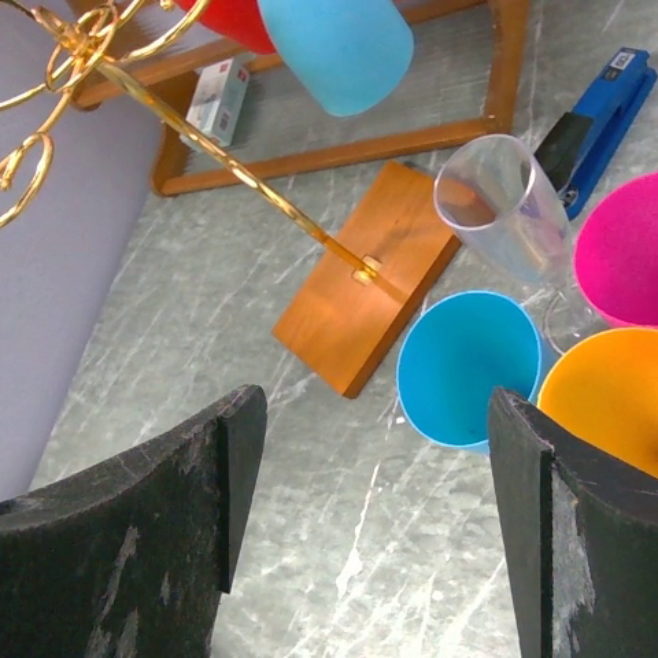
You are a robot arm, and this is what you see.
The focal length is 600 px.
Give me the depth of the blue stapler. Tell me briefly.
=> I'd say 45.2 cm.
With respect to the gripper, is the blue stapler located on the left or on the right? Tell me briefly.
=> Going by the photo, right.
